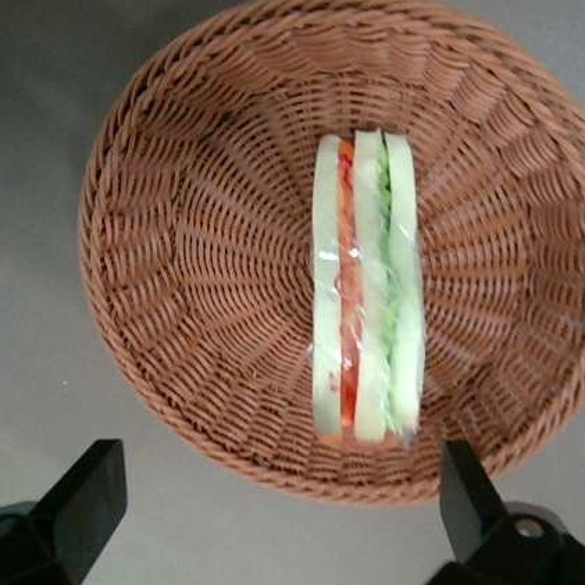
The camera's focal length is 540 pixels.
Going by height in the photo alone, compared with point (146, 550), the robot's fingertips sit higher.
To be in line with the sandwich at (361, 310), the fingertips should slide 2.8 centimeters right.
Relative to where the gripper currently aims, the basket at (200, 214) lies 6.4 centimeters left and 6.1 centimeters up.
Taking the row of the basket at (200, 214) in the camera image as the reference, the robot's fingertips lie below it.
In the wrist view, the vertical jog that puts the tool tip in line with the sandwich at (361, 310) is 2.4 centimeters up.
